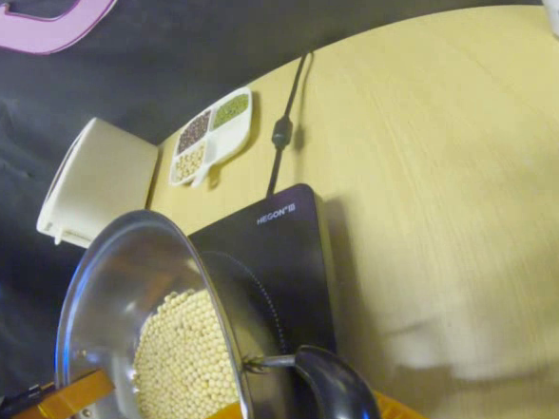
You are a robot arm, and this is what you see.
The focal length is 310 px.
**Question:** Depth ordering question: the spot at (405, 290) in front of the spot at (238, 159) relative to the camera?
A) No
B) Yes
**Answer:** B

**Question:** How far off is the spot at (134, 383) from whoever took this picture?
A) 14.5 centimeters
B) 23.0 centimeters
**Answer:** B

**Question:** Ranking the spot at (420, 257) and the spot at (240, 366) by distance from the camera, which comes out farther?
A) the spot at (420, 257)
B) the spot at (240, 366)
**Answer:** A

